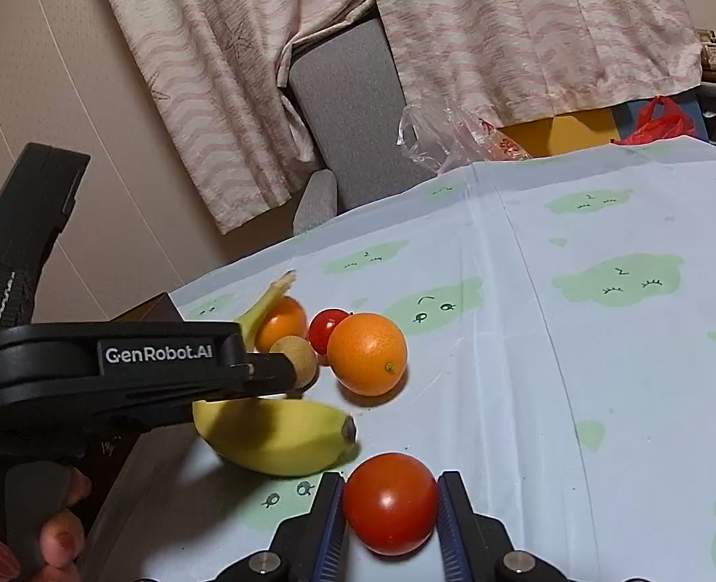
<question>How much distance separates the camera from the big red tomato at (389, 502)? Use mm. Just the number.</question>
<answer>96</answer>
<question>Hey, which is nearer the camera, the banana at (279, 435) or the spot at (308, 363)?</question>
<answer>banana at (279, 435)</answer>
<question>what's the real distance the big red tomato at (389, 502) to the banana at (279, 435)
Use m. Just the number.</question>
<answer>0.060</answer>
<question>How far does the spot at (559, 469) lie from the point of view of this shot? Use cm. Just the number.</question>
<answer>10.6</answer>
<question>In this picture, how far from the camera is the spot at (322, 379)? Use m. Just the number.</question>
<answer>0.205</answer>
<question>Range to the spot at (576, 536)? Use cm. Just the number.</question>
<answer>8.4</answer>
